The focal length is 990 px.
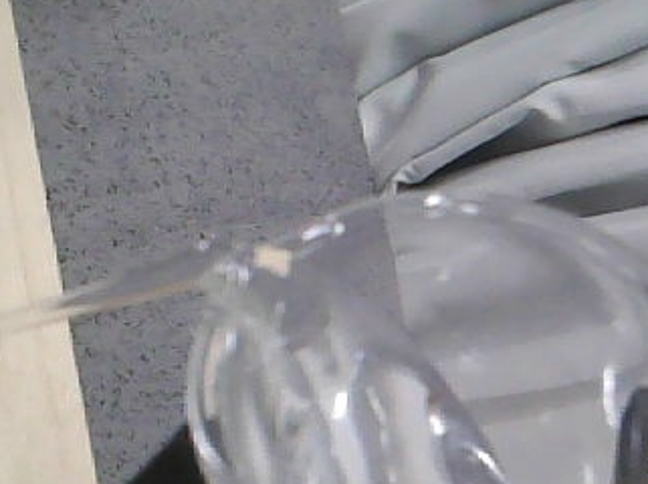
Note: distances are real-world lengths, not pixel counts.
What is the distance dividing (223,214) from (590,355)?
40.5 cm

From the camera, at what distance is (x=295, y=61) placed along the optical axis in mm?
620

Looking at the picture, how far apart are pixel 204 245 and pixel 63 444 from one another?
0.143 metres

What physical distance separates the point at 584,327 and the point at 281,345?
0.120 feet

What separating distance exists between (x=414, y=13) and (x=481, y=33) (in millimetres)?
48

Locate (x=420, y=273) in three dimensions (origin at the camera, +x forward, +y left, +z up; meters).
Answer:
(0.114, -0.011, -0.004)

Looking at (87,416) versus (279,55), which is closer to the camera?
(87,416)

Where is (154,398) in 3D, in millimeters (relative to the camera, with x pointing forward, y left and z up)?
(443, 72, -67)

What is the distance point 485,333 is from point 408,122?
562mm

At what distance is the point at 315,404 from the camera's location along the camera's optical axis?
120 millimetres

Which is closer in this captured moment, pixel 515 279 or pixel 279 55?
pixel 515 279

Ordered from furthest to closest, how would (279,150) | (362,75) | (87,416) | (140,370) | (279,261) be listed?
(362,75)
(279,150)
(140,370)
(87,416)
(279,261)

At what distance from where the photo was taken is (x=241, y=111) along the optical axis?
0.553m

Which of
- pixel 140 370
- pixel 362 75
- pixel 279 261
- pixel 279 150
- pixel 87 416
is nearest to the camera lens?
pixel 279 261

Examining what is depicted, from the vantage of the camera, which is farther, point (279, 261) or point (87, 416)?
point (87, 416)

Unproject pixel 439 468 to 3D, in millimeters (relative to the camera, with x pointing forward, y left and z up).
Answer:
(133, -15, -30)

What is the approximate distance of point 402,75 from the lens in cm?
69.3

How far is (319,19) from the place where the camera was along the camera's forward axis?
26.16 inches

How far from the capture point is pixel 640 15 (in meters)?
0.579

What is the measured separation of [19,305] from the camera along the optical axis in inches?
14.16

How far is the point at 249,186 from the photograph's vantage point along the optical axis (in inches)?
21.44

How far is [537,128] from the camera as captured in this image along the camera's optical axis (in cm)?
61.9

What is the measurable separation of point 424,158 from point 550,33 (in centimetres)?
11.8
